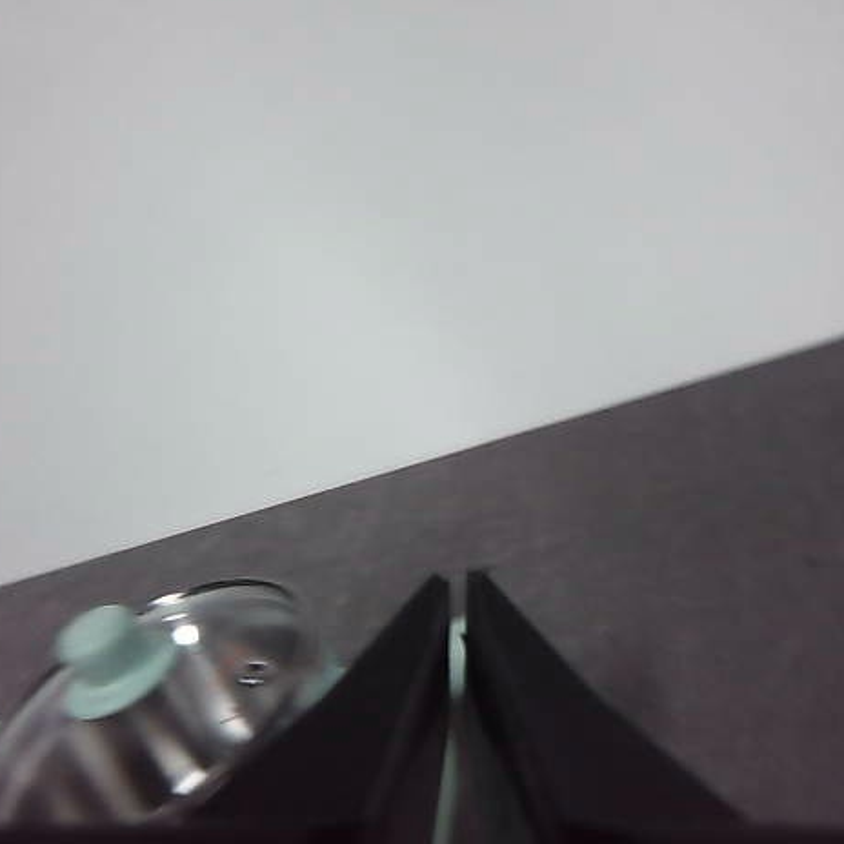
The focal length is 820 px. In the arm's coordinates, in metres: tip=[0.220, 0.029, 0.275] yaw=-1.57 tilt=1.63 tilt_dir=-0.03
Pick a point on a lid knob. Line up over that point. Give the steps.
Lid knob: at (111, 655)
Going straight down, the gripper lands: below the picture
Offset right in the picture ≈ -0.178 m
Offset up in the picture ≈ 0.178 m
Picture right, in the arm's axes = (cos(yaw), sin(yaw)) = (cos(-1.57), sin(-1.57)) = (0.001, -1.000)
Picture up, in the arm's axes = (-sin(yaw), cos(yaw)) = (1.000, 0.001)
Move = offset right × picture right + offset up × picture up = -0.178 × (0.001, -1.000) + 0.178 × (1.000, 0.001) = (0.178, 0.178) m
Target = tip + move = (0.220, 0.029) + (0.178, 0.178) = (0.398, 0.207) m
Distance to move = √(0.178² + 0.178²) = 0.252 m
Lined up to begin with (within 0.02 m)? 0.252 ≥ 0.02, so no
